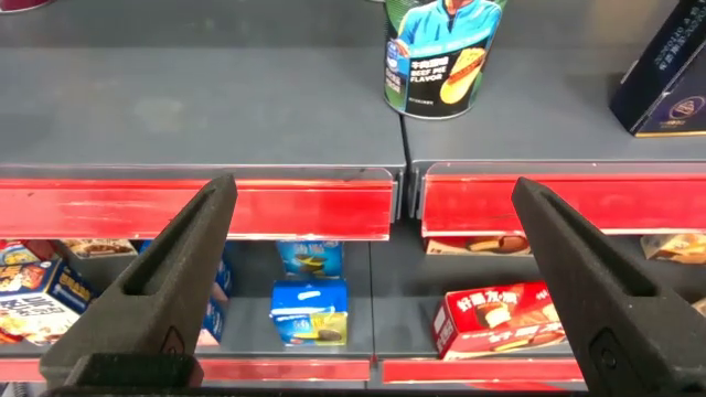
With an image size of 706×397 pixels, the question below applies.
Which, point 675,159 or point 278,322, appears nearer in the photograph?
point 675,159

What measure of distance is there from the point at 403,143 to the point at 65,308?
493mm

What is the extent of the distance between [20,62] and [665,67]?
0.455 meters

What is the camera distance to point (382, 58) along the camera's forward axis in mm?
293

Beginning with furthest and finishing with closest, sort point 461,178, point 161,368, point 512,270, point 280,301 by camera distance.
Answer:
1. point 512,270
2. point 280,301
3. point 461,178
4. point 161,368

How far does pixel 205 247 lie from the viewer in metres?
0.095

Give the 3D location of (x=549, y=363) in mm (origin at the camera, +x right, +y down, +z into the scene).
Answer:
(286, 240, 519)

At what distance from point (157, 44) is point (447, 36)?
0.248 meters

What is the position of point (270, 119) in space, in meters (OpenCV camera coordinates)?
(-0.056, -0.054, 0.247)

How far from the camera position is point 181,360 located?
0.062 m

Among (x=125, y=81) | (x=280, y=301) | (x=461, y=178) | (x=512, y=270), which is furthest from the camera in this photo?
(x=512, y=270)

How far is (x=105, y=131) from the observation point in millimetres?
240

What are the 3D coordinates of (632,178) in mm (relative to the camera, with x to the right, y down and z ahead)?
(168, -12, 215)

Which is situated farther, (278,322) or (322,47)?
(278,322)

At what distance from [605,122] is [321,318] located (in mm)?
373

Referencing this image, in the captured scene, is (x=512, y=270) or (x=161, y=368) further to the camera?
(x=512, y=270)

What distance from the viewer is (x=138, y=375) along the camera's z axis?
0.059m

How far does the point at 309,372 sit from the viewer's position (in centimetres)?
54.9

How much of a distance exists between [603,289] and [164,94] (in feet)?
0.934

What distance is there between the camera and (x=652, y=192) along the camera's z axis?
0.218 metres

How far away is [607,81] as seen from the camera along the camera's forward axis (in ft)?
0.882

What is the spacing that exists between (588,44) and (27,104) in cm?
43.8

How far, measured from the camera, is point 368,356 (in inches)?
21.33
